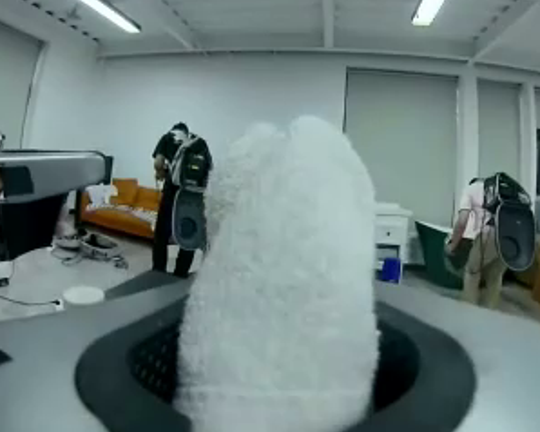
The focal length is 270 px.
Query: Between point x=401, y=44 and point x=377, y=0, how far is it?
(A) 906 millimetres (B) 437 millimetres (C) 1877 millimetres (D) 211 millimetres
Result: A
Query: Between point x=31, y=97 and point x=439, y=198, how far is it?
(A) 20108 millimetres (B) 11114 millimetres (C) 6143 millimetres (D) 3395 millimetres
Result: C
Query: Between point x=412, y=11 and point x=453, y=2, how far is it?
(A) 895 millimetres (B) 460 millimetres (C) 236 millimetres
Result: B
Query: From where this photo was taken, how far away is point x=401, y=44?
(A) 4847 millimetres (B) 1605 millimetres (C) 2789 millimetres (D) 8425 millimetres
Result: C
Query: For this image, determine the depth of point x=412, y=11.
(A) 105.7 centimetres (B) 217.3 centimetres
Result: B
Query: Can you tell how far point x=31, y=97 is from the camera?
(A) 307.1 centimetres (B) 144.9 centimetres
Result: A
